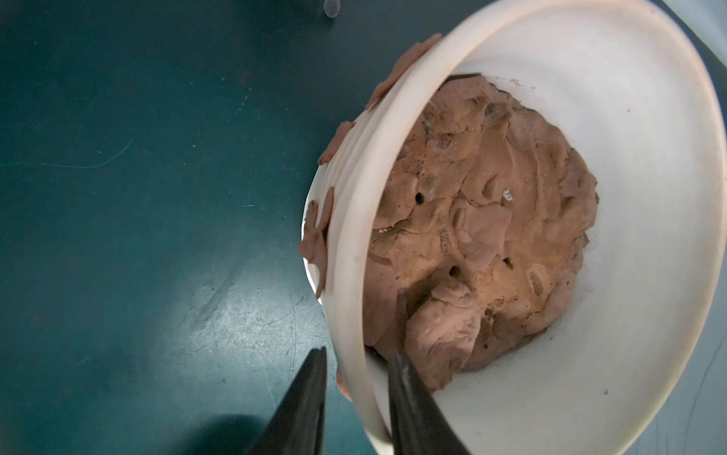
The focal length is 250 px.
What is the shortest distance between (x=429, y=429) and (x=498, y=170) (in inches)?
5.34

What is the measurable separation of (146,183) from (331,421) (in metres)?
0.272

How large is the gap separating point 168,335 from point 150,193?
113 mm

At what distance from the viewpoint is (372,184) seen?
0.066m

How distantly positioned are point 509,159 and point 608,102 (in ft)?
0.155

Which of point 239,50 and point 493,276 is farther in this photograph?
point 239,50

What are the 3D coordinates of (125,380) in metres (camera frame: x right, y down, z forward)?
(-0.197, 0.125, 0.213)

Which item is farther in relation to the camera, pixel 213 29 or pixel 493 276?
pixel 213 29

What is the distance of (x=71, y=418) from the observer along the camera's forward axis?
8.14 inches

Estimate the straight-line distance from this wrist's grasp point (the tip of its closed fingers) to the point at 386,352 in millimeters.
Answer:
55

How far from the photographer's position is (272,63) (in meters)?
0.212

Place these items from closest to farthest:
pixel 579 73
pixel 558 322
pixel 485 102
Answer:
pixel 579 73 < pixel 485 102 < pixel 558 322

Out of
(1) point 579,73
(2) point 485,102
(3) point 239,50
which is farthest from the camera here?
(3) point 239,50

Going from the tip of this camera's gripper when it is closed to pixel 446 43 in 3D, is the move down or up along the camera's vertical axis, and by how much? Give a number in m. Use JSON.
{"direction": "up", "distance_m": 0.095}

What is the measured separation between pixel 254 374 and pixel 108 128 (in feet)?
0.735

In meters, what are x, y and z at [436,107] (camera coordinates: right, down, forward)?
(0.040, -0.056, 0.134)

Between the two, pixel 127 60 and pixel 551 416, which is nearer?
pixel 551 416

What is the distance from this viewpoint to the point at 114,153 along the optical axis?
19.1 cm

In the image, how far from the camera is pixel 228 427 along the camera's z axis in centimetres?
24.2

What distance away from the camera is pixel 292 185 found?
228 mm

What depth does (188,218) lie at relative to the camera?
0.210m

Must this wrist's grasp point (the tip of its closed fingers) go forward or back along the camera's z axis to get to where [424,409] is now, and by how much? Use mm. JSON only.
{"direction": "back", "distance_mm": 29}

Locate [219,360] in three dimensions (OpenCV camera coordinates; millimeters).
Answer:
(-128, 118, 231)

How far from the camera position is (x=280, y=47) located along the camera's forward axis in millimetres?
212

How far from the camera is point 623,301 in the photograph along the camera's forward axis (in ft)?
0.513

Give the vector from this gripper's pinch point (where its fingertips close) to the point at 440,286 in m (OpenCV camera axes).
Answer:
(0.045, -0.016, 0.049)

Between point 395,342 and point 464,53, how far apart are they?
0.434 ft
